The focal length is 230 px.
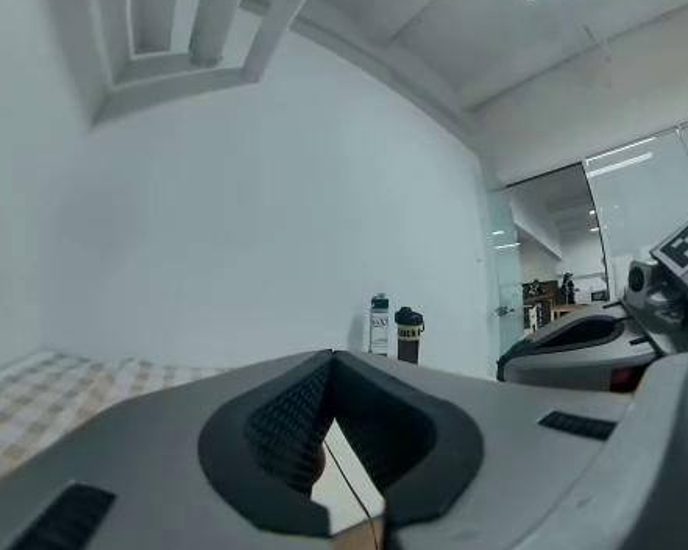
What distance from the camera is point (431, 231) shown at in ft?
4.365

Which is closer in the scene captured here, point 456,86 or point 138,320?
point 138,320

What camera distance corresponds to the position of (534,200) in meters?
3.148

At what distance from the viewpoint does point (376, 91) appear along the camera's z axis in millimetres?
1183

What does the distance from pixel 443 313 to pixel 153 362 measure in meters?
1.365

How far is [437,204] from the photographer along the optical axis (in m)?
1.399

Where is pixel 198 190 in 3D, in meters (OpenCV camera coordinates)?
(-0.471, -0.258, 0.649)

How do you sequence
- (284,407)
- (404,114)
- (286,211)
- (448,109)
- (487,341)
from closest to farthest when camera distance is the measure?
(284,407), (286,211), (404,114), (487,341), (448,109)

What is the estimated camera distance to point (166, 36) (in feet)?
1.557

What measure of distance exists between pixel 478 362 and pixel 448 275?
74.7 cm

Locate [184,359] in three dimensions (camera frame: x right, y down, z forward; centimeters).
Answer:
(-46.1, 26.5, 61.4)

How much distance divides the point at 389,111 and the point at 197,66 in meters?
1.097

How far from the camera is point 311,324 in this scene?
2.819 ft

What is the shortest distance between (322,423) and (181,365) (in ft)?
2.355

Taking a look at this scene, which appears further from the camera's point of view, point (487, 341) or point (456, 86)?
point (456, 86)

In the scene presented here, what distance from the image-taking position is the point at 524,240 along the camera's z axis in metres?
3.470

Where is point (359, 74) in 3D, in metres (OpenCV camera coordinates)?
(0.106, -1.218, 1.112)

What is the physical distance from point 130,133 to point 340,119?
0.912m

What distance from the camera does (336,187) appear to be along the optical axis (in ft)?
3.132

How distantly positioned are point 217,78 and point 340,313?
1079 millimetres

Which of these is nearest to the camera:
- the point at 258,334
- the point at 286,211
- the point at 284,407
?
the point at 284,407

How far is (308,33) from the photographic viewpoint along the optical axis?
1.067 metres

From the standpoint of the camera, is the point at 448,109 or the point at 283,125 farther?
the point at 448,109
